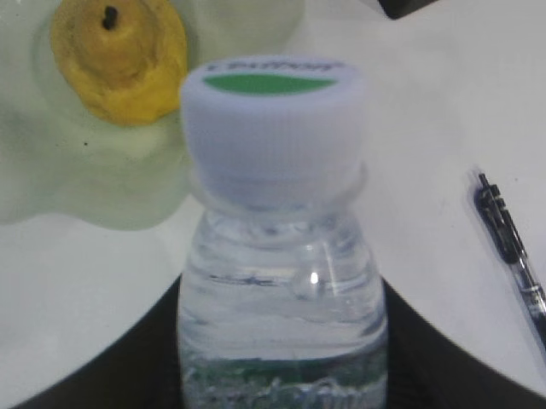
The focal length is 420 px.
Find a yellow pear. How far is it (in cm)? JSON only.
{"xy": [120, 50], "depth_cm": 18.5}
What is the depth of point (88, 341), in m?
0.234
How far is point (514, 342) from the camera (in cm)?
26.2
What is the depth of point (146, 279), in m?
0.242
